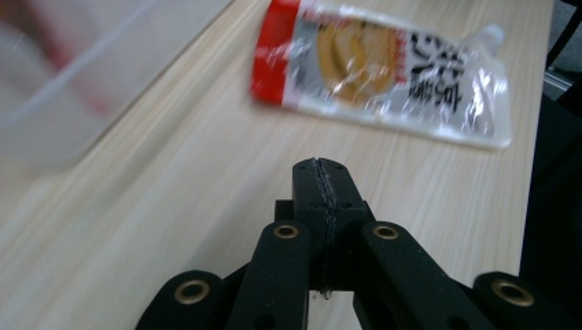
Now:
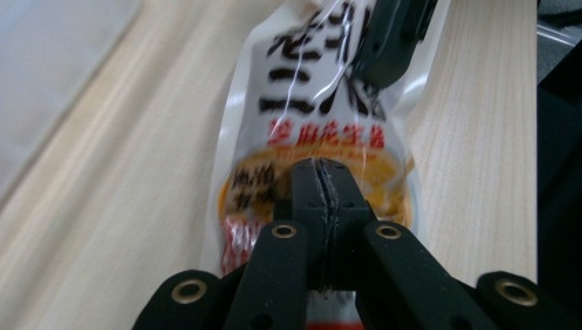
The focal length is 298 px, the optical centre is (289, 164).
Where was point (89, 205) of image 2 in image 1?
[221, 79]
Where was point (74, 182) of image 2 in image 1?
[212, 64]
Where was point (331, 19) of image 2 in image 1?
out of view
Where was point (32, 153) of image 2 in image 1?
[189, 39]
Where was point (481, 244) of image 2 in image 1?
[490, 157]
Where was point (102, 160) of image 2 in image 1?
[231, 55]
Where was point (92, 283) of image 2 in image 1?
[221, 124]
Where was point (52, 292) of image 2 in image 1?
[195, 123]
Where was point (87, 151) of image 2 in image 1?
[221, 48]
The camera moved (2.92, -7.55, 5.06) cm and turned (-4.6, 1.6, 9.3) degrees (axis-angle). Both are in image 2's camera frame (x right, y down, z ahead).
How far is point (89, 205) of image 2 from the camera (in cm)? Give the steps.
In image 1: (221, 79)
Lens distortion: small
Without the rotation = (221, 79) rotated by (4.6, -1.6, -9.3) degrees = (195, 65)
Disparity in y = 65 − 205 = -140 px
Pixels from centre = 65 − 164 = -99 px
Depth = (focal length × move down − pixels from centre × move ahead) ÷ disparity = (298 × (-7.55) − (-99) × 5.06) ÷ (-140) = (-2249.9 − (-500.94)) ÷ (-140) = -1748.96 ÷ (-140) = 12.5 cm
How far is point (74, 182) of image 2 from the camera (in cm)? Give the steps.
In image 1: (212, 64)
Lens distortion: small
Without the rotation = (212, 64) rotated by (4.6, -1.6, -9.3) degrees = (183, 51)
Disparity in y = 51 − 182 = -131 px
Pixels from centre = 51 − 164 = -113 px
Depth = (focal length × move down − pixels from centre × move ahead) ÷ disparity = (298 × (-7.55) − (-113) × 5.06) ÷ (-131) = (-2249.9 − (-571.78)) ÷ (-131) = -1678.12 ÷ (-131) = 12.8 cm
